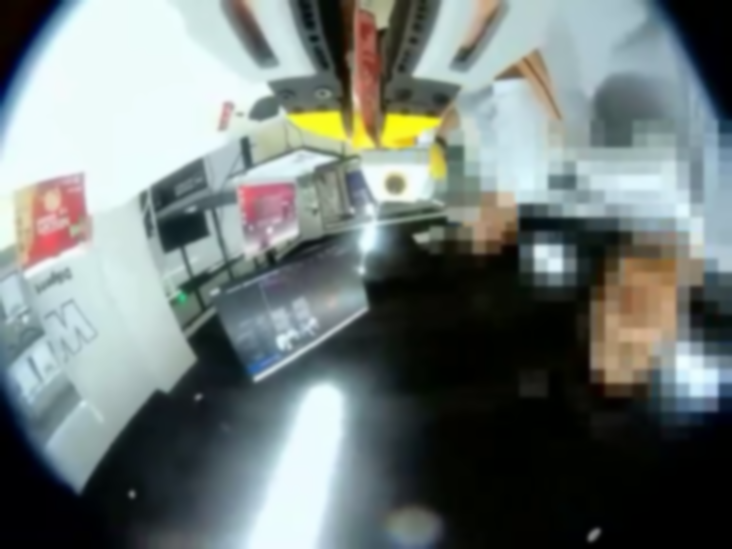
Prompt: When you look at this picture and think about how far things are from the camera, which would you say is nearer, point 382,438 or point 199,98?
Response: point 199,98

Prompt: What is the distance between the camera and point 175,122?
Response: ~13.0 inches

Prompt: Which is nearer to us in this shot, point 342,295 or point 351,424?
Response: point 342,295

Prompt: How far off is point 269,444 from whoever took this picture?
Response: ~56.3 inches

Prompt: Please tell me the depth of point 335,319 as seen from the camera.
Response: ~37.4 inches

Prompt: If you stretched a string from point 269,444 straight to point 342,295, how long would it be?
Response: ~64.5 inches

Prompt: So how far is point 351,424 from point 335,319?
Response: ~53.1 inches

